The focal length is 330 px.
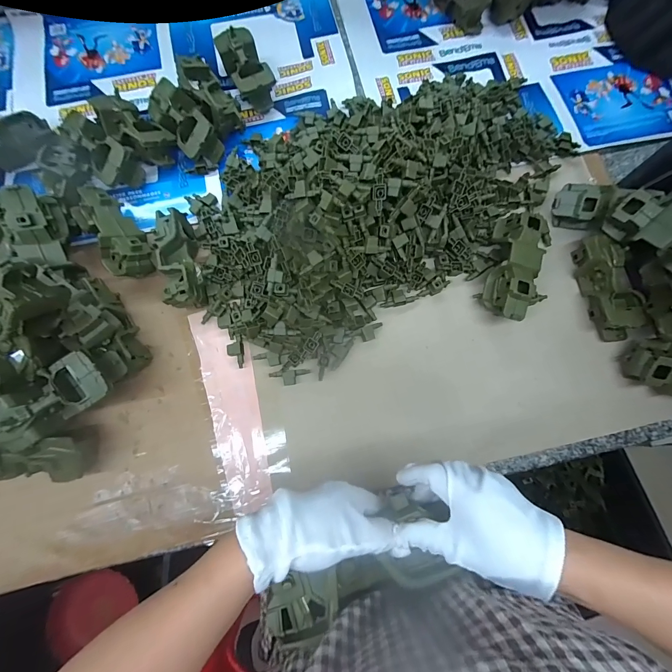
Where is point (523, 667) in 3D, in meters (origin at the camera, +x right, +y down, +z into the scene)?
(0.094, 0.166, 0.164)

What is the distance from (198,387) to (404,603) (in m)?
0.44

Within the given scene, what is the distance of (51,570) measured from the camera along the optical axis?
47.6 centimetres

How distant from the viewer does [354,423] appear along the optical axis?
560 millimetres

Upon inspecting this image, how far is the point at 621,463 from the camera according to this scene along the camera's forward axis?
902 millimetres

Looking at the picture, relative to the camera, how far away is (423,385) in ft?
1.90

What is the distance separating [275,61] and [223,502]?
85.9 centimetres

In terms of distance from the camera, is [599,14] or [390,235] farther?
[599,14]

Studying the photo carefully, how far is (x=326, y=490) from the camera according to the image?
27.8 centimetres

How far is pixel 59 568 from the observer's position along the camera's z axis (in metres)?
0.48

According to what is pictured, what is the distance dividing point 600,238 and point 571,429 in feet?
1.09

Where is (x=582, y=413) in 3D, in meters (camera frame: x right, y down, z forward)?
(0.422, 0.133, 0.557)

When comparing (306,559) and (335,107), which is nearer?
(306,559)

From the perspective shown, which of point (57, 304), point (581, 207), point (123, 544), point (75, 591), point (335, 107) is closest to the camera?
point (57, 304)

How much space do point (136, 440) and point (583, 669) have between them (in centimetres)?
59.0

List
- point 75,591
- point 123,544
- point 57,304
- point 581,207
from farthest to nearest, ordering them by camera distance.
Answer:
point 75,591 > point 581,207 > point 123,544 > point 57,304

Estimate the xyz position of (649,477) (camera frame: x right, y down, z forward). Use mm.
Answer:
(1100, 497, 1145)

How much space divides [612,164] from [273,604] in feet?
2.97

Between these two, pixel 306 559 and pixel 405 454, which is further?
pixel 405 454

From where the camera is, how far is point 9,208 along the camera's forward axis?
0.49 meters

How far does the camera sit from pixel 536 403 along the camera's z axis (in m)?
0.56

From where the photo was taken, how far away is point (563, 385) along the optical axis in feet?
1.86

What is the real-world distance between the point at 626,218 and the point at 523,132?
0.25 meters
